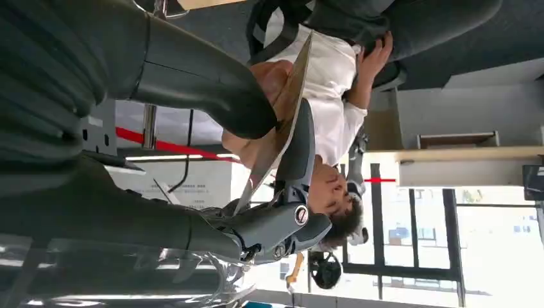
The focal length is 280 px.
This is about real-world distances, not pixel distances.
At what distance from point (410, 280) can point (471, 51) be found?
13.645 ft

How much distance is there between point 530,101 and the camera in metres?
2.53

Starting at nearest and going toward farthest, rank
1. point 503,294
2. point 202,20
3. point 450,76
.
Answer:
point 202,20, point 450,76, point 503,294

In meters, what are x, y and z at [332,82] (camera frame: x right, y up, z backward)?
(0.198, 0.242, -0.911)

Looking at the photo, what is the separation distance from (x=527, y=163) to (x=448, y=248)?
3.10m

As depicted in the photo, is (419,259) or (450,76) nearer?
(450,76)

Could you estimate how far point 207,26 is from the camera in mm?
1922

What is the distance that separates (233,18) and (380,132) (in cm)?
156.8

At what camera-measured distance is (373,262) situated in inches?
202.37

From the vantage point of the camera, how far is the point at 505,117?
8.367ft

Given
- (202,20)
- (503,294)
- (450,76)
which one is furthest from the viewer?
(503,294)

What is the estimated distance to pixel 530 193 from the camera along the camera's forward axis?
223.9 cm

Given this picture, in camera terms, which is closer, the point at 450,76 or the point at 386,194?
the point at 450,76

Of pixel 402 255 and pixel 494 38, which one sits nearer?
pixel 494 38

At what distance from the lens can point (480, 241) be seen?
4707 millimetres

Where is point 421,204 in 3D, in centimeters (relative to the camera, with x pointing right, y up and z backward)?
(274.7, -89.1, -507.7)

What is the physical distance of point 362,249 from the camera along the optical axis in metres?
5.23

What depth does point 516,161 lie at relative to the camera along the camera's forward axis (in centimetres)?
234.9

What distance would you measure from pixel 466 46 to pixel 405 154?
0.97 metres

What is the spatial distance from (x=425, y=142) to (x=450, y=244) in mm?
3602

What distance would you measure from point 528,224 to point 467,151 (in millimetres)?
3802

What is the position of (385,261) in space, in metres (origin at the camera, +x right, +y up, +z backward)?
(2.078, -1.945, -5.086)

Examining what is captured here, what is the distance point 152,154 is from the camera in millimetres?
6035
